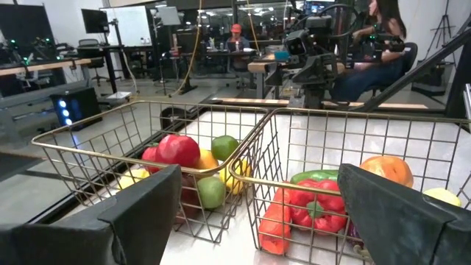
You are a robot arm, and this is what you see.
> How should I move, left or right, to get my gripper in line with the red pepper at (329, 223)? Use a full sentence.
With respect to the fingers, the red pepper at (329, 223) is located on the right.
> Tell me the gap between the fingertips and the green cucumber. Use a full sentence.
From the end effector fingertips to the green cucumber it is 290 mm.
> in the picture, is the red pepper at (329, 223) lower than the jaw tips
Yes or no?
Yes.
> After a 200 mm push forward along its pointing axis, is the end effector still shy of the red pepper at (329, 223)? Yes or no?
No.
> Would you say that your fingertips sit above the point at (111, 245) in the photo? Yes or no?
Yes.
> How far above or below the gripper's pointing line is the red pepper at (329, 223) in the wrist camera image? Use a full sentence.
In the end effector frame, the vertical misalignment between the approach axis and the red pepper at (329, 223) is 145 mm down.
